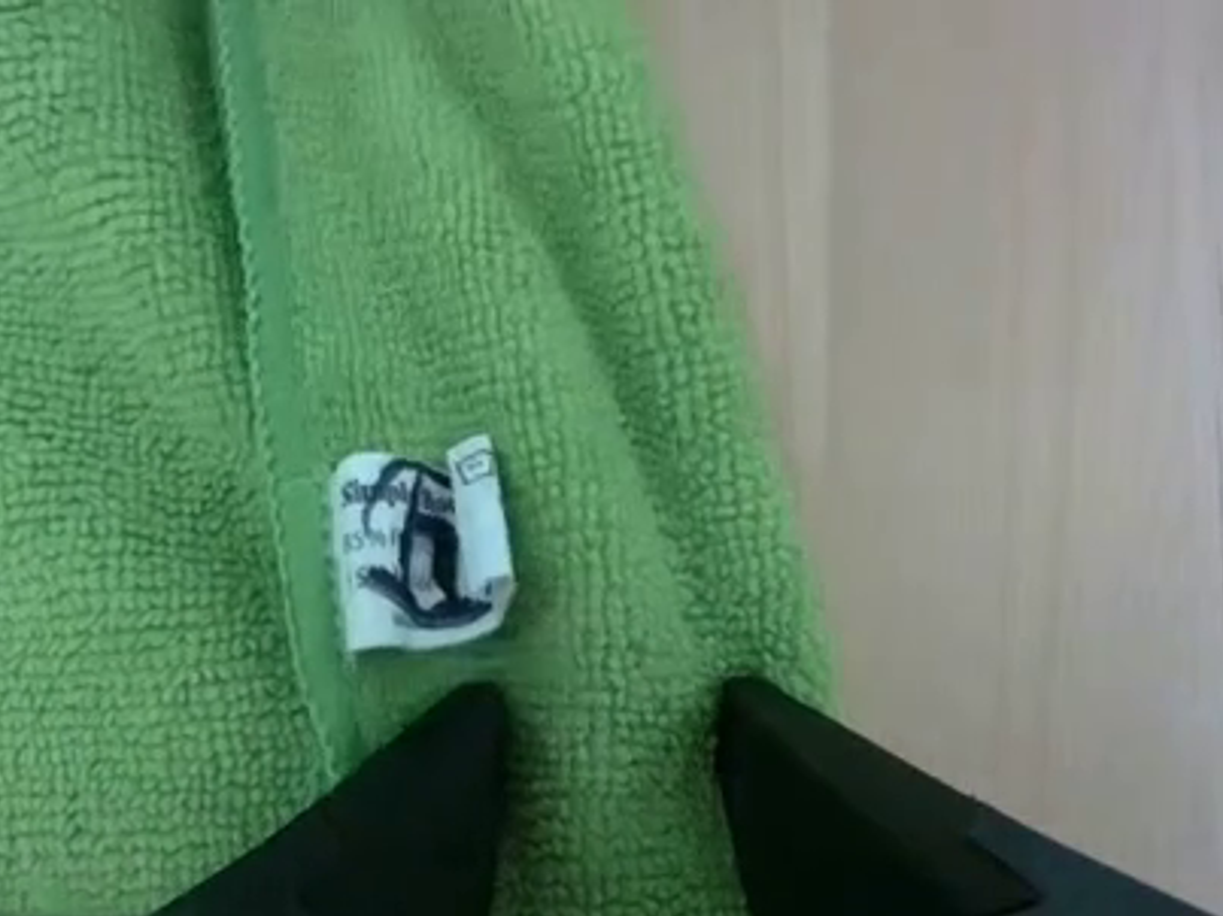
[request] Tell me if the small white label would slide into a 40 mm opening without touching the sides. True or false?
[reply] True
